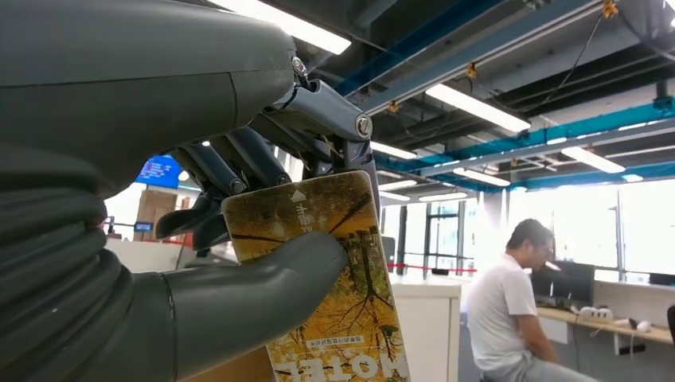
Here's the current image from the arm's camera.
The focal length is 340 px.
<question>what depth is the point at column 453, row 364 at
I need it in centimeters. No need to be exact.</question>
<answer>40 centimeters</answer>
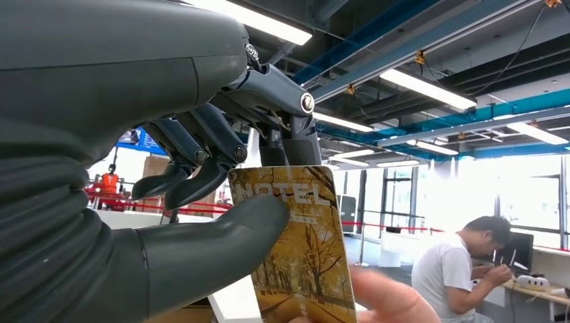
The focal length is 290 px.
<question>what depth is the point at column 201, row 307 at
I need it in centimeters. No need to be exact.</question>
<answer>65 centimeters</answer>
